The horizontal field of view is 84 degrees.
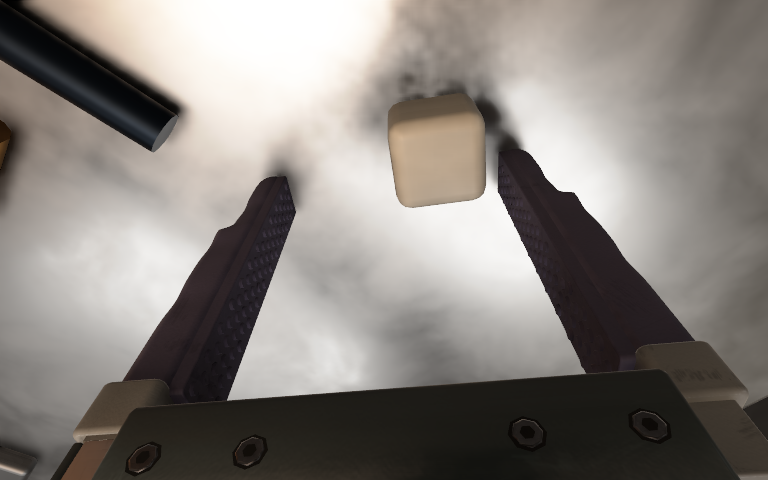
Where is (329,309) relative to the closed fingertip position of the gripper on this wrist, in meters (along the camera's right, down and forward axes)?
(-0.030, 0.056, 0.038)

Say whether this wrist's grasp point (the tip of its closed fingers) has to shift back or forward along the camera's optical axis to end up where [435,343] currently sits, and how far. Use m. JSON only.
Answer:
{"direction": "forward", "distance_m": 0.050}

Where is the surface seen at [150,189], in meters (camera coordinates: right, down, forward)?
(-0.094, -0.020, 0.170)

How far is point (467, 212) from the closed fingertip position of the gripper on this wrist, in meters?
0.034

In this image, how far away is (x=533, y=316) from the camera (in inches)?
8.11

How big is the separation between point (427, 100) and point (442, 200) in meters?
0.034

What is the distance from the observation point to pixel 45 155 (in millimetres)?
163

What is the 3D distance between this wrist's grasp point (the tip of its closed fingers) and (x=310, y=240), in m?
0.045

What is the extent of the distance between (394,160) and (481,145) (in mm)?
27

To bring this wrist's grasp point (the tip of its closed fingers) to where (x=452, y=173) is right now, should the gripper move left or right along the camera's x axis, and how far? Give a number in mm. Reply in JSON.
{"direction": "right", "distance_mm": 18}

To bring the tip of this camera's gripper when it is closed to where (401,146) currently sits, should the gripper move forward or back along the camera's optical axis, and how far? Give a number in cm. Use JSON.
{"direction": "back", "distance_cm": 3.8}

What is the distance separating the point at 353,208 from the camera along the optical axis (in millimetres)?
174

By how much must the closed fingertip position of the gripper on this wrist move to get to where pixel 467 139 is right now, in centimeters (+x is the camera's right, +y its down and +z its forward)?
(2.2, -0.8, -4.0)

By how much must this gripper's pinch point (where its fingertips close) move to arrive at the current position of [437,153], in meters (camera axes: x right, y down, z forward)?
(0.013, -0.004, -0.037)

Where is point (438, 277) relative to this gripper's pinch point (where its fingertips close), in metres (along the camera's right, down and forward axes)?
(0.021, 0.039, 0.027)

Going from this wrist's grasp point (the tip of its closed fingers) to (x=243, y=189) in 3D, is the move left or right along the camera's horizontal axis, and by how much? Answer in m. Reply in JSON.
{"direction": "left", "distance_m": 0.060}

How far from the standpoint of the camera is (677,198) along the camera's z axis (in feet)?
0.560

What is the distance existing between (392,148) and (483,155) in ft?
0.093

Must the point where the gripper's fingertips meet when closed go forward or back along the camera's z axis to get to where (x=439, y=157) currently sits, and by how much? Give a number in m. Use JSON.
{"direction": "back", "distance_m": 0.037}

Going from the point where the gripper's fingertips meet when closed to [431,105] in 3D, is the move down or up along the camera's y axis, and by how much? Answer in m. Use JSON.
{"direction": "up", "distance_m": 0.021}
